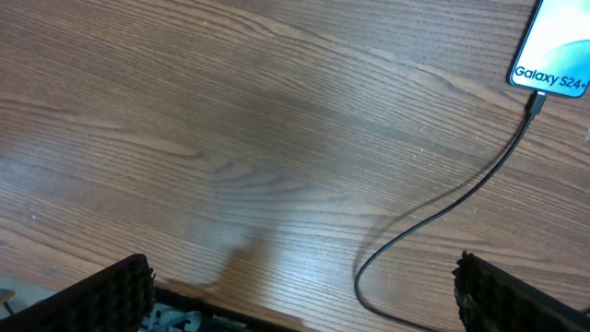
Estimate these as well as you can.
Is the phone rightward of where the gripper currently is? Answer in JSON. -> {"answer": true}
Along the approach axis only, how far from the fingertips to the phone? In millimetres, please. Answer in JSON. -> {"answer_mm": 241}
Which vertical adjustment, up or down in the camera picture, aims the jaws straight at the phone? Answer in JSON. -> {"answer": "up"}
